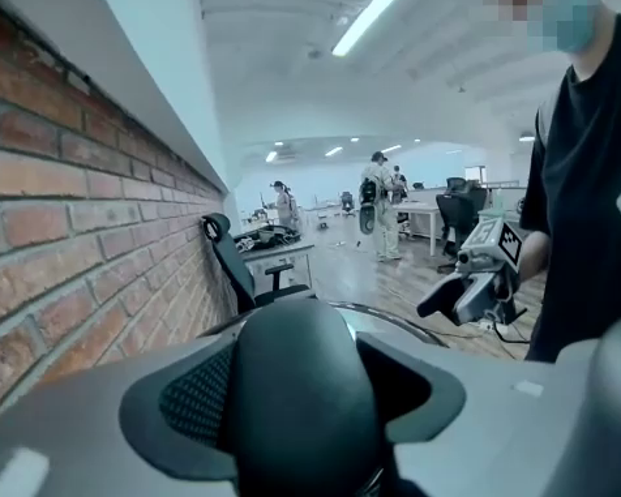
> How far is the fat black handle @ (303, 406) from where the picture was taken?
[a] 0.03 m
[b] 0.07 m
[b] 0.07 m
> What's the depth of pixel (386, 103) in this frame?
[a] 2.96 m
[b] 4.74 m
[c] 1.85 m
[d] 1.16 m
[a] 2.96 m
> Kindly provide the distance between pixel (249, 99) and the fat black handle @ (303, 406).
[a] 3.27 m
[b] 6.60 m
[a] 3.27 m
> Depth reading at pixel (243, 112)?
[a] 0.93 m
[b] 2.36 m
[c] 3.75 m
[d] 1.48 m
[b] 2.36 m
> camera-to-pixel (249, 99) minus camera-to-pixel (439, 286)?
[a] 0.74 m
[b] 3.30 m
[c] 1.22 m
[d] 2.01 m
[d] 2.01 m
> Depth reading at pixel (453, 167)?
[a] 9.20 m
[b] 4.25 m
[b] 4.25 m
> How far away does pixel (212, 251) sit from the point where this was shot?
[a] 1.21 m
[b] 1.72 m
[a] 1.21 m
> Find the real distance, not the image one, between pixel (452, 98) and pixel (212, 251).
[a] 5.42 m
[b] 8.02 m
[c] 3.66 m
[a] 5.42 m
